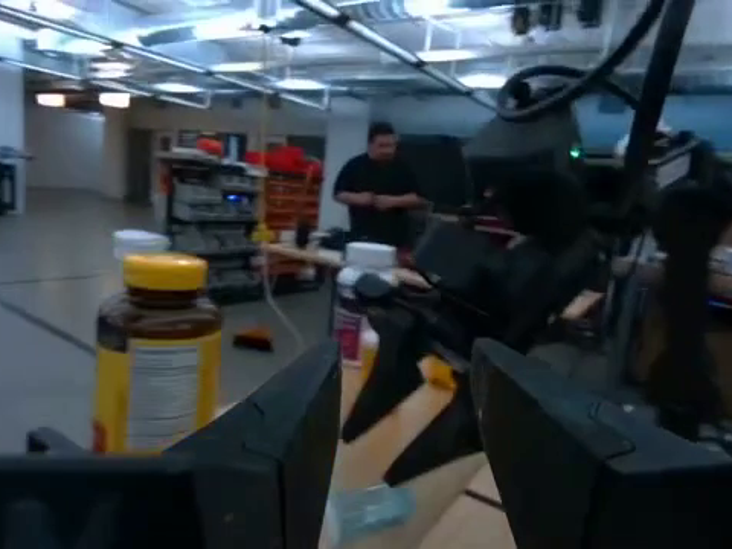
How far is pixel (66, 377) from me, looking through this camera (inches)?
The distance from the camera to pixel (66, 377) is 102.7in.
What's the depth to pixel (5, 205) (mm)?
Pixel (5, 205) is at a depth of 5503mm.
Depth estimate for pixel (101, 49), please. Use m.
From the viewpoint of this photo, pixel (101, 49) is 5.458m away.
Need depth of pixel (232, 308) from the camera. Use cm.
Pixel (232, 308) has a depth from the camera of 433.3cm.
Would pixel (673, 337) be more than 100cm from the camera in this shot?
no
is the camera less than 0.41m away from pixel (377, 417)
yes
